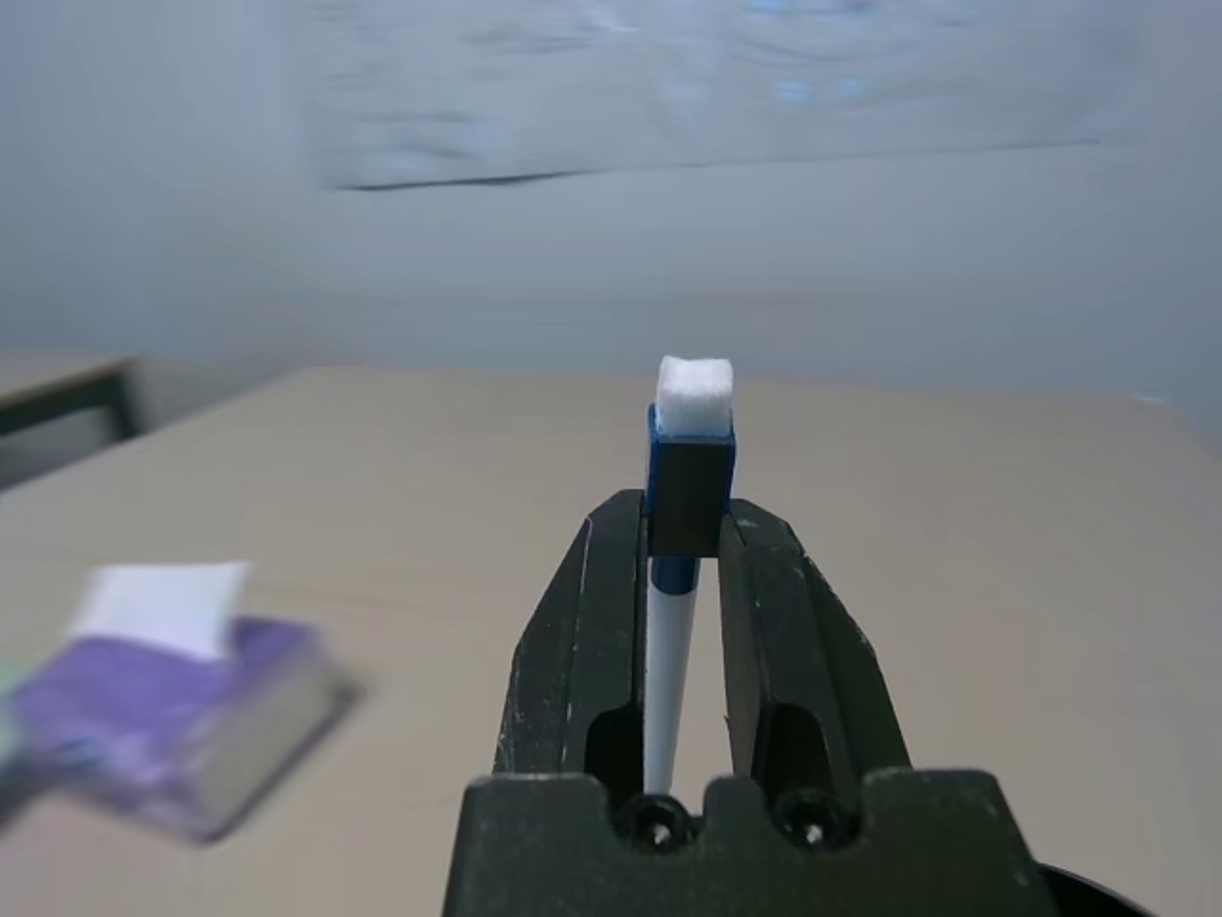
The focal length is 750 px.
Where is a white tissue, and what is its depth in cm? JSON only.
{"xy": [694, 386], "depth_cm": 11.4}
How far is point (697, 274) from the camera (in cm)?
141.0
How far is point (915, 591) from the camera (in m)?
0.520
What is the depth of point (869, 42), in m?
1.190
